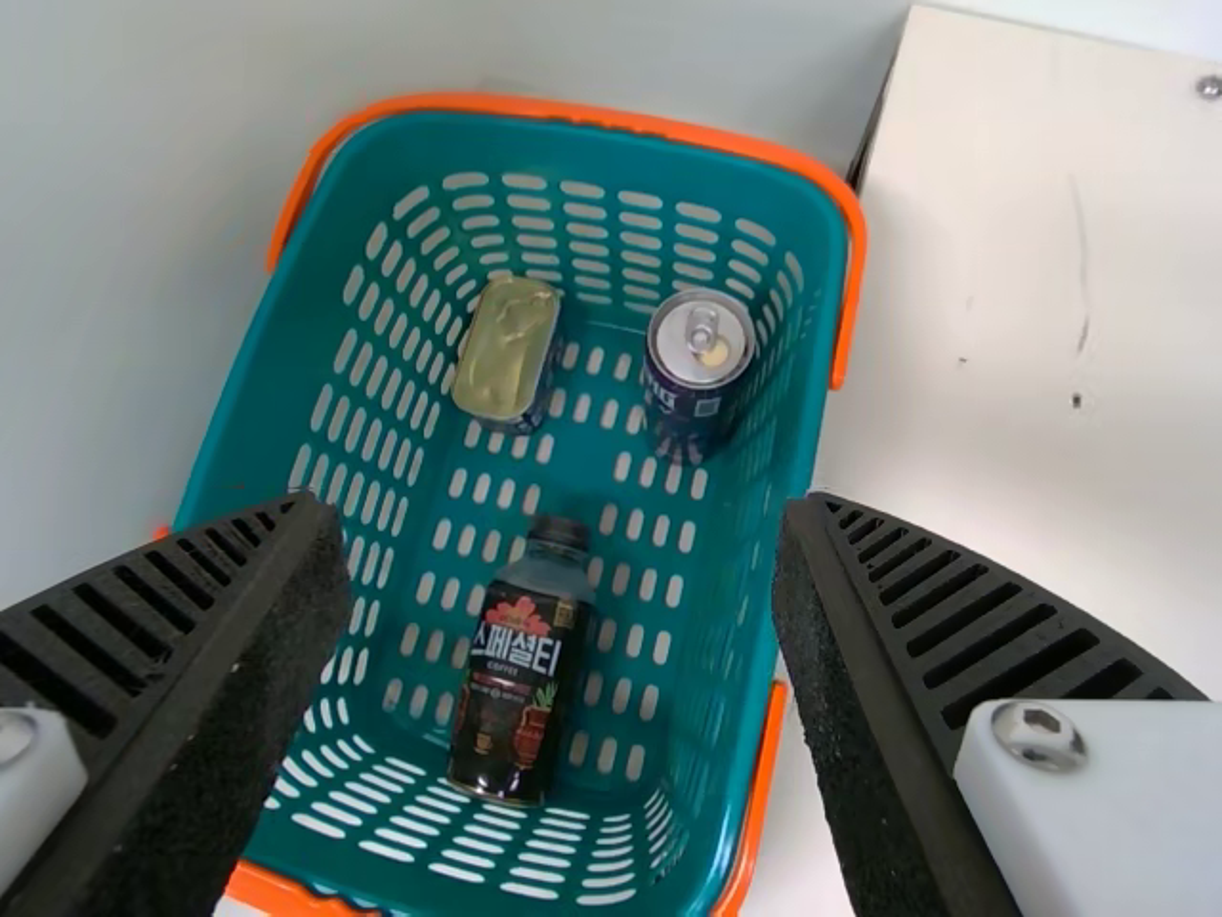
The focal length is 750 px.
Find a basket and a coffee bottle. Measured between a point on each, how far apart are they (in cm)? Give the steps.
Basket: pixel (575, 119), depth ≈ 37.9 cm
Coffee bottle: pixel (516, 686), depth ≈ 41.3 cm
Difference across the image ≈ 30.2 cm
Depth difference = 41.3 − 37.9 = 3.4 cm
Straight-line distance = √(difference across the image² + depth difference²) = √(30.2² + 3.4²) = 30.4 cm
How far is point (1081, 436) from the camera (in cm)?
36.5
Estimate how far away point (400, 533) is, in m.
0.486
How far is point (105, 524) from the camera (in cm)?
40.1
